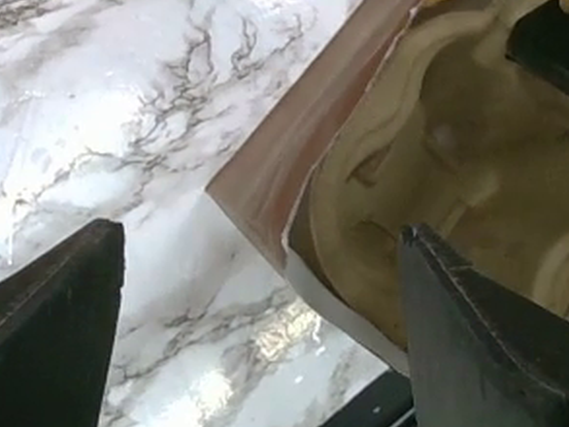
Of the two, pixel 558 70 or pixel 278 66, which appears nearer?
pixel 558 70

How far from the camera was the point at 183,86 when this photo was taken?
440 mm

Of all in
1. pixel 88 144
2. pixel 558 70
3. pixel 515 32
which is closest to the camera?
pixel 558 70

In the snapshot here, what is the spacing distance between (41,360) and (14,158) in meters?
0.35

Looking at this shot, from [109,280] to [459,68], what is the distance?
153 millimetres

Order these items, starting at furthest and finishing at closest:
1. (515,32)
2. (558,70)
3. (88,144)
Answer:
1. (88,144)
2. (515,32)
3. (558,70)

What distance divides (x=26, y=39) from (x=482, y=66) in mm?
282

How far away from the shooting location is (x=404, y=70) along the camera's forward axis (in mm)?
226

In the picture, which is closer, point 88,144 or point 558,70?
point 558,70

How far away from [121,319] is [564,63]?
0.31 metres

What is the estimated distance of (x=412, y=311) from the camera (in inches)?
5.32

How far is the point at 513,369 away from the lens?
0.08m

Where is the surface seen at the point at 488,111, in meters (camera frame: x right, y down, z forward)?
(0.070, -0.035, 0.258)

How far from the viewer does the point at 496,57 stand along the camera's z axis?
0.24 m

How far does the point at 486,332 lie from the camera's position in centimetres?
9.1

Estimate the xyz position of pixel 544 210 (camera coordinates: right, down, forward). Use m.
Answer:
(0.090, -0.001, 0.264)

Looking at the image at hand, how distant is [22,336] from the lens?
0.10m

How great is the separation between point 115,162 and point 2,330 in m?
0.35

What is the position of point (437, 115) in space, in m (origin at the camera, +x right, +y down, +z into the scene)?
(0.054, -0.035, 0.266)

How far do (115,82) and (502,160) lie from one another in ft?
0.80

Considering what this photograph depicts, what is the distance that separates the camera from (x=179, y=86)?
17.29 inches

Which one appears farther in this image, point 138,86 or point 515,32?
point 138,86

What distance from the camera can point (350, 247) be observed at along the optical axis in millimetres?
231
